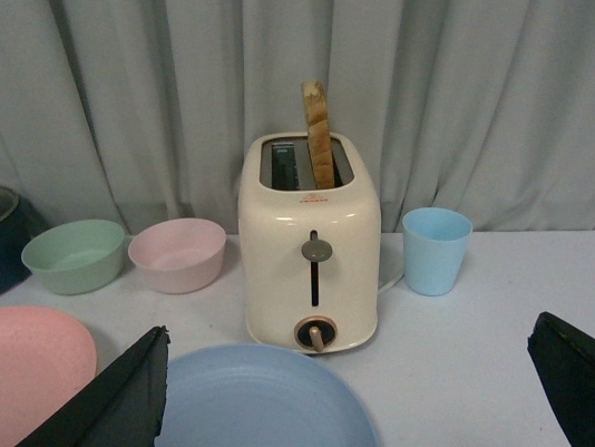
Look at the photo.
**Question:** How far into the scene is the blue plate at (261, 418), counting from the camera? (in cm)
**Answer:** 36.8 centimetres

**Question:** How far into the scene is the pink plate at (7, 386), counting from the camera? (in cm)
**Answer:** 40.5 centimetres

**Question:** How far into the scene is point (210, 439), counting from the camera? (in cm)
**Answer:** 35.2 centimetres

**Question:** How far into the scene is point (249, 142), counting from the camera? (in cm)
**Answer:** 53.6 centimetres

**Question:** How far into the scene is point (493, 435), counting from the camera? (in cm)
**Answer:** 36.1 centimetres

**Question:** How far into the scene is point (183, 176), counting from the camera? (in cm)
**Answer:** 57.9 centimetres

